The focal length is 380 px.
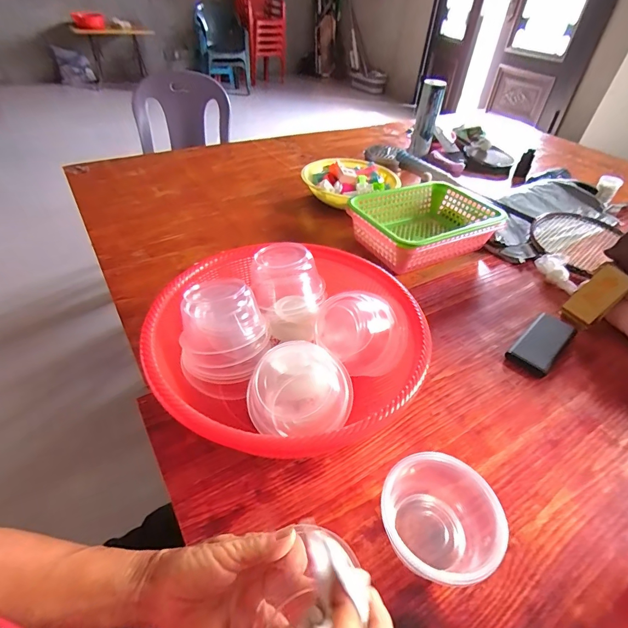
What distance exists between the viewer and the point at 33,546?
0.995 feet

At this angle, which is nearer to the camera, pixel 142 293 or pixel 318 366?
pixel 318 366

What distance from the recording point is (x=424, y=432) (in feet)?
1.65

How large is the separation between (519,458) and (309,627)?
36.4 cm

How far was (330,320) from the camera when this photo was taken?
534 mm

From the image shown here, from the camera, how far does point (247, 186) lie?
1063 millimetres

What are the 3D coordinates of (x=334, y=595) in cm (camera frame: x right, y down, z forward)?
(1.3, 18.3, 24.5)

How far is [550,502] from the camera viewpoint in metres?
0.44

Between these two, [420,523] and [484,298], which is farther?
[484,298]

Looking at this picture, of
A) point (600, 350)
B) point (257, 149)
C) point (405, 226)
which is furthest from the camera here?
point (257, 149)

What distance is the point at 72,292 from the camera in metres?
1.44

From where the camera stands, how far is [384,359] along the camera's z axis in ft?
1.65

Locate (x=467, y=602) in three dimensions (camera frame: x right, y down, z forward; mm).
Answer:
(149, 280, 366)

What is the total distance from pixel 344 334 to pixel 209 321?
0.19 m

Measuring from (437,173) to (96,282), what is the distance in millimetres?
1286

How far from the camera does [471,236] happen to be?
77.2 centimetres

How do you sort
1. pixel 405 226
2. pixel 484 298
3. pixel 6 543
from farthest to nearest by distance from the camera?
pixel 405 226 > pixel 484 298 > pixel 6 543

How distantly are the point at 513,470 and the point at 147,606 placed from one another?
1.372 feet

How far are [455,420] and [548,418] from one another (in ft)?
0.44

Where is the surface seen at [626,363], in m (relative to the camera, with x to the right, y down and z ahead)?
(0.505, 0.080, 0.610)

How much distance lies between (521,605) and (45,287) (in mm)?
1729

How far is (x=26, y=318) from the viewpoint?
139.0cm

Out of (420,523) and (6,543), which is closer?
(6,543)
